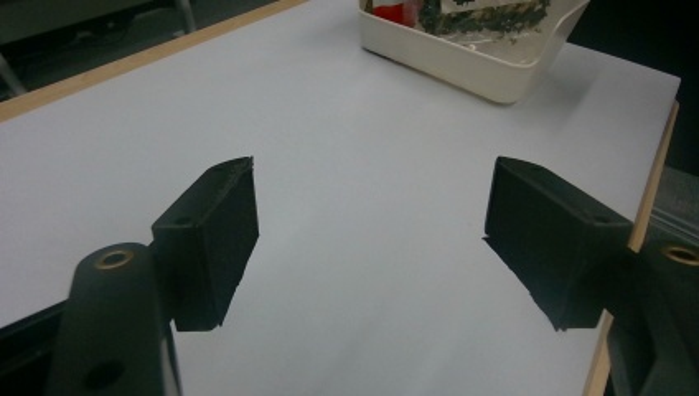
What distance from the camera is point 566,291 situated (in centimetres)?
7.5

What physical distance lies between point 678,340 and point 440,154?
292 millimetres

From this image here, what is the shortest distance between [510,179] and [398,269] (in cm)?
16.7

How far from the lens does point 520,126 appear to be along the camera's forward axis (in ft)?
1.215

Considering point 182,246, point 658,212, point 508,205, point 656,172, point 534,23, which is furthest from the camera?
point 658,212

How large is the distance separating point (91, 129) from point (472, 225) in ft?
1.165

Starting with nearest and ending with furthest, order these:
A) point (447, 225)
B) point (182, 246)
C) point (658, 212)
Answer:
point (182, 246)
point (447, 225)
point (658, 212)

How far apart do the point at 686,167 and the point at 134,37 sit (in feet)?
8.405

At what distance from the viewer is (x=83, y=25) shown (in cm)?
176.8

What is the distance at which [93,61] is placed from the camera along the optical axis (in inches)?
66.76

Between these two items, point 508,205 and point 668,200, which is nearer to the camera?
point 508,205

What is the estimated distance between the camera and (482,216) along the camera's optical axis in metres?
0.285

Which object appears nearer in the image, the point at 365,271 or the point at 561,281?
the point at 561,281

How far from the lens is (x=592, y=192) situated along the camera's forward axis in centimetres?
31.0

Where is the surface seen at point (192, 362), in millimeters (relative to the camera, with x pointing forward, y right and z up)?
(200, -88, -93)

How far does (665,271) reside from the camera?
6.1 centimetres

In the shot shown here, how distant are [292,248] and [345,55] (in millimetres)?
297

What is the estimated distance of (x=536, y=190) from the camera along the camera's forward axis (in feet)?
0.269

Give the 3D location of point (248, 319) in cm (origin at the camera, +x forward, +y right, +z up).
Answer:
(21.9, -6.1, -7.5)

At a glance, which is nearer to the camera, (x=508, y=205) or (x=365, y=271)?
(x=508, y=205)

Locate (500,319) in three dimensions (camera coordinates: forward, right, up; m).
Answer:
(0.228, 0.098, -0.078)

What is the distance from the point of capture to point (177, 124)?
34.5cm

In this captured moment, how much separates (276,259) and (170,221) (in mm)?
185
